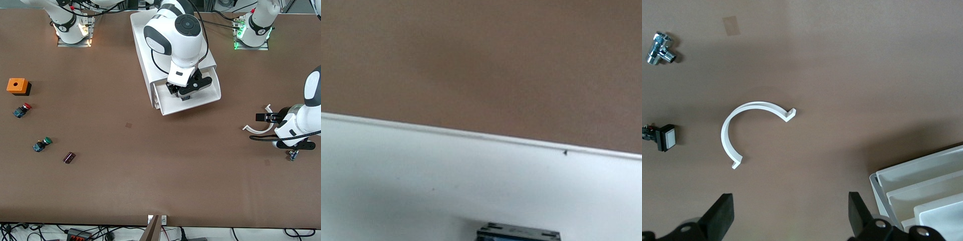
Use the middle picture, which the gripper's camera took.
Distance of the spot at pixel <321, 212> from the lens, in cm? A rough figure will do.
20cm
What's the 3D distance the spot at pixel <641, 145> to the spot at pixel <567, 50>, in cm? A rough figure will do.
12cm
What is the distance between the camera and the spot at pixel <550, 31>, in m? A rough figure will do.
0.39m
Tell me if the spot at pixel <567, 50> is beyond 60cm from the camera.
no
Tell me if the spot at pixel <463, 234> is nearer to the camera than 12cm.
no
